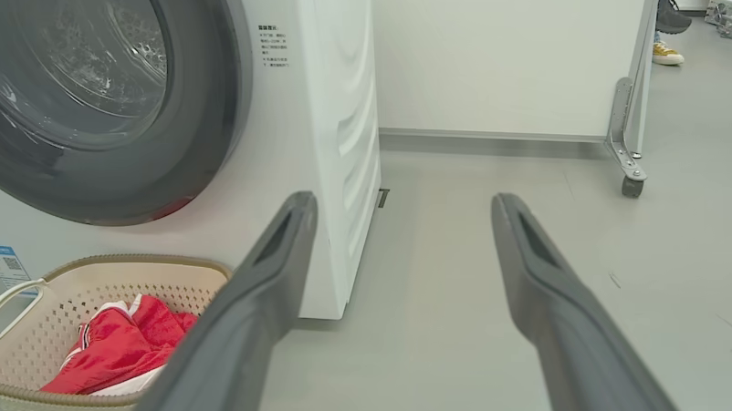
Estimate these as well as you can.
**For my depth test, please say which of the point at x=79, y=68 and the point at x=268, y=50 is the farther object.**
the point at x=79, y=68

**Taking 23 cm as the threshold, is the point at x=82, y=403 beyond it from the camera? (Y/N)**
Y

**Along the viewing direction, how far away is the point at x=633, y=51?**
approx. 99.7 cm

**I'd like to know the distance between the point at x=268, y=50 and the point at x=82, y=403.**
approx. 43.1 cm

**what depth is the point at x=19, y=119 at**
approx. 60.2 cm

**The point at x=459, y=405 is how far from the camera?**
approx. 59.7 cm

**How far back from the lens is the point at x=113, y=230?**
approx. 66.6 cm

